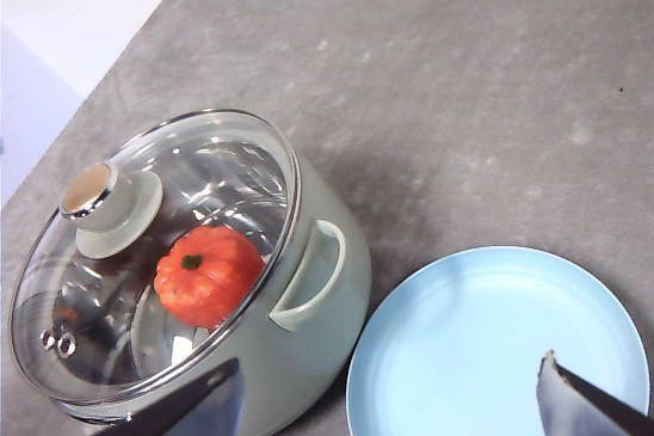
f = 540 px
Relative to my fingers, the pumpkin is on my left.
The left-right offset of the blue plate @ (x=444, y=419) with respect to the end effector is 3.8 centimeters to the right.
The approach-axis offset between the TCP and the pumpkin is 24.8 centimeters.
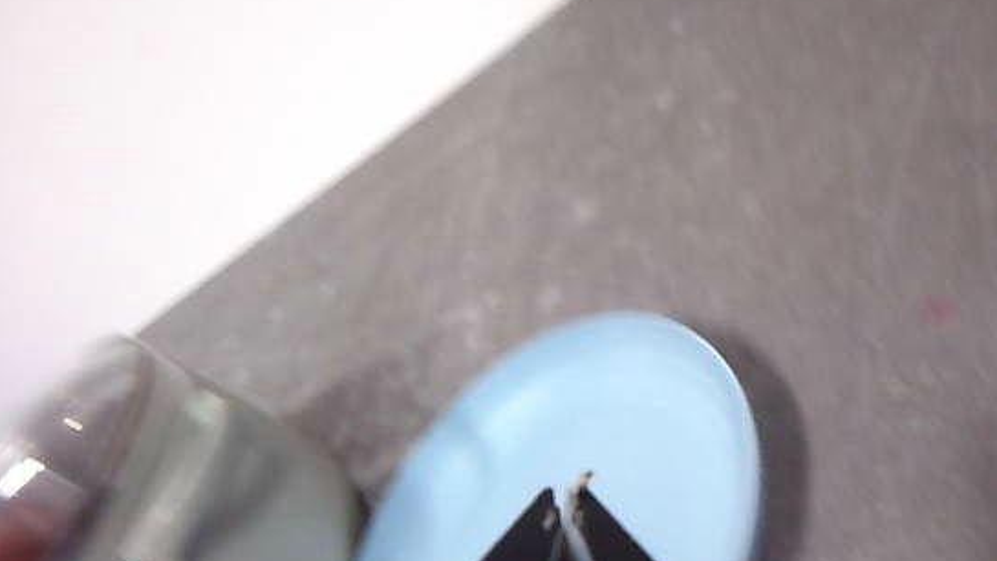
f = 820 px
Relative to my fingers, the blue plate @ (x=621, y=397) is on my right.
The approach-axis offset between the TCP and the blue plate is 21.3 centimeters.
